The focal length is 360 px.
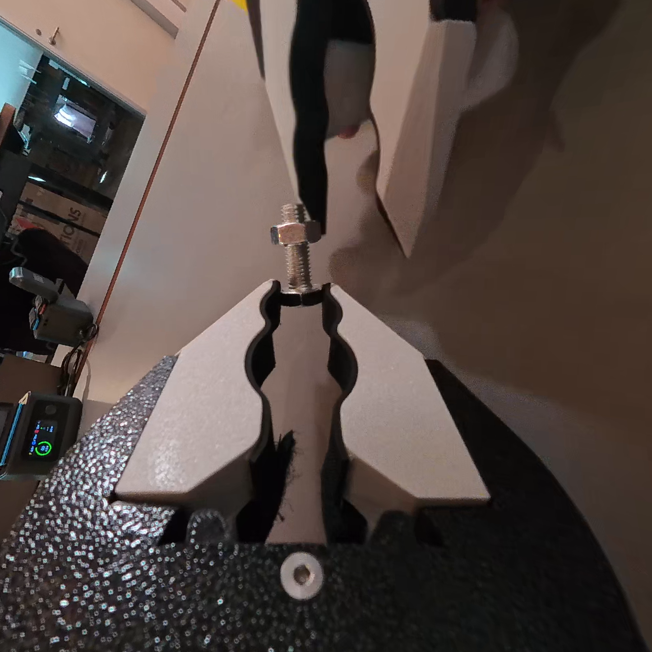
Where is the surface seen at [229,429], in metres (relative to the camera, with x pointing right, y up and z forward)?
(-0.020, -0.021, 0.074)

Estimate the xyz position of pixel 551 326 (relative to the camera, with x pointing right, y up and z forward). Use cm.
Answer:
(6.3, 0.0, 10.8)

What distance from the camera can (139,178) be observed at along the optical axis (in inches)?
18.80

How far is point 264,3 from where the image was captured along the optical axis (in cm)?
13.2

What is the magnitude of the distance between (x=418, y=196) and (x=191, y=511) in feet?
0.34

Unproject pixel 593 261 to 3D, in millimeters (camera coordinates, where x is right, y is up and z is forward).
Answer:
(73, 18, 106)

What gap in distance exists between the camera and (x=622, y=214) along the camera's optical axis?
105mm

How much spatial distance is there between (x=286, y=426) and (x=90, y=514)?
0.11 m

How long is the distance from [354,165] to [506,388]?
0.427 ft

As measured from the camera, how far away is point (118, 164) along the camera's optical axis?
3.46 meters

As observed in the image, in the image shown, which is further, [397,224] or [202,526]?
[397,224]

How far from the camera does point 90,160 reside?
10.870 feet

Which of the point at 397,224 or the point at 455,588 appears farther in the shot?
the point at 397,224

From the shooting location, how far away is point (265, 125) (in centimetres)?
26.5

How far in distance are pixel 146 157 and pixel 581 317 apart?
1.815 ft

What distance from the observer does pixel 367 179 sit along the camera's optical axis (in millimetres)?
176

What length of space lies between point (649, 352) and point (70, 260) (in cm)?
215.0

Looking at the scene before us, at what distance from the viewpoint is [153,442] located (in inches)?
2.75

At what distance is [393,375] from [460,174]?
0.09 m

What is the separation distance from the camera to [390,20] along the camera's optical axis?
0.314 feet
